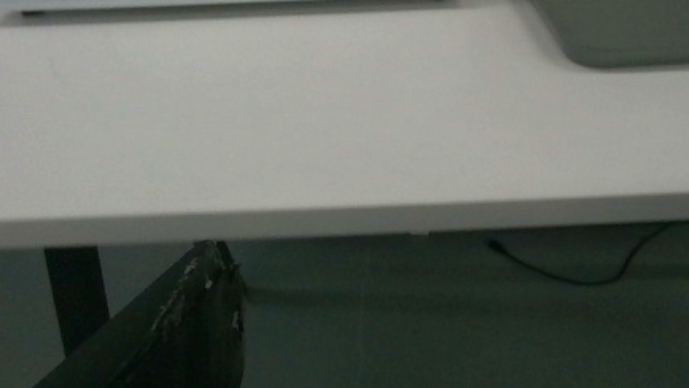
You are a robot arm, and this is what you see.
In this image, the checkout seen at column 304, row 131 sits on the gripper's left.
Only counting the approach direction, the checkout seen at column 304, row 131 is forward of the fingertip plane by 26 centimetres.
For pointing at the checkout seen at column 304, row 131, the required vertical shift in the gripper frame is down.
